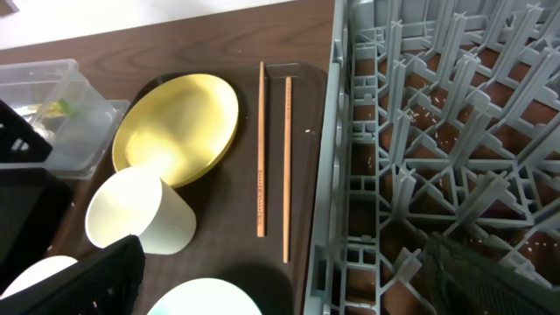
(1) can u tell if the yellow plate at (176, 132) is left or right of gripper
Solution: left
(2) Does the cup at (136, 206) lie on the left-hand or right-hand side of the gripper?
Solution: left
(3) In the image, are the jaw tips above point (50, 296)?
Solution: yes
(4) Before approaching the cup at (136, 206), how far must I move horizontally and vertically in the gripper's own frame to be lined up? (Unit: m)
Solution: 0.135 m to the left and 0.086 m down
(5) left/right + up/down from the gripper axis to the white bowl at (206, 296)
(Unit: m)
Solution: 0.060 m to the left and 0.134 m down
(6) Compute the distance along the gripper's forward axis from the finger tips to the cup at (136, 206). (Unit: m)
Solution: 0.153 m
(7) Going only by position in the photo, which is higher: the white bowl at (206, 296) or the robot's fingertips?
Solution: the robot's fingertips
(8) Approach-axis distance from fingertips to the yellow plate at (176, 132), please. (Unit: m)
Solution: 0.300 m
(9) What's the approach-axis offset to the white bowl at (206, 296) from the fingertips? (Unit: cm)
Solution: 9.4 cm
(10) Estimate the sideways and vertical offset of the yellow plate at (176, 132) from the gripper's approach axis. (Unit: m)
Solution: 0.143 m to the left and 0.063 m down
